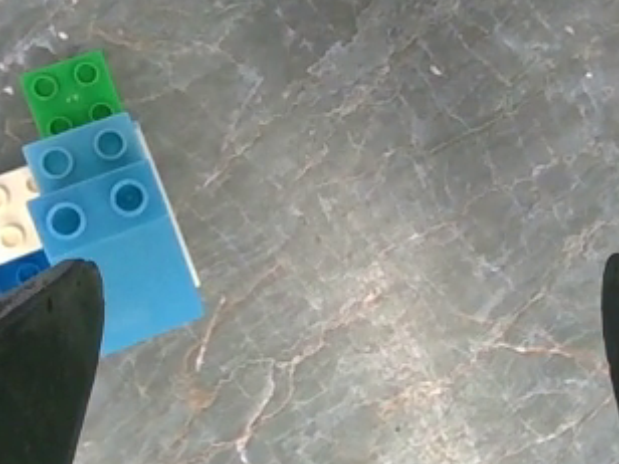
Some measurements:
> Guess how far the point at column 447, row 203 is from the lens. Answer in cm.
40.3 cm.
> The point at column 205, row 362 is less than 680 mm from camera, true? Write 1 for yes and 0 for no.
1
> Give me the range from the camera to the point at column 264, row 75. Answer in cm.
38.1 cm.
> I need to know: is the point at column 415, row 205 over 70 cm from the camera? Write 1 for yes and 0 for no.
0
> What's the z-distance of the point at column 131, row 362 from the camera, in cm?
37.6 cm.
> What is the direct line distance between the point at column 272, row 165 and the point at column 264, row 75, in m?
0.040 m.
